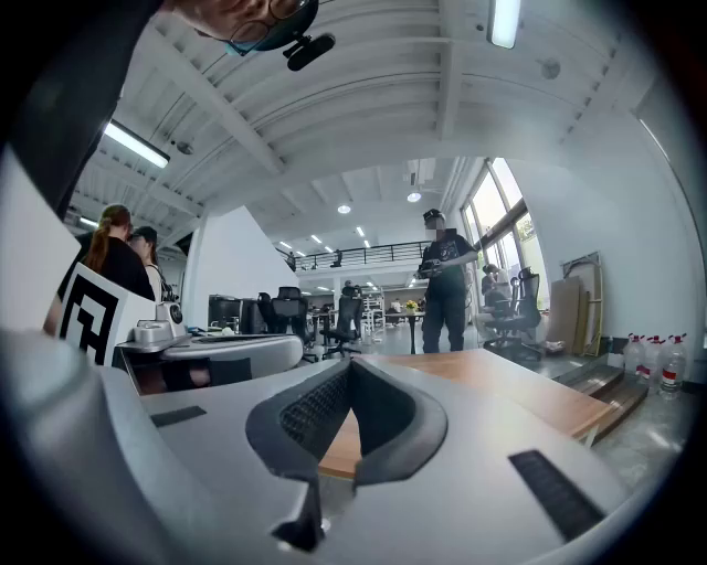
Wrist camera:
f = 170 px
Q: Give the pixel coordinates of a person.
A: (444, 281)
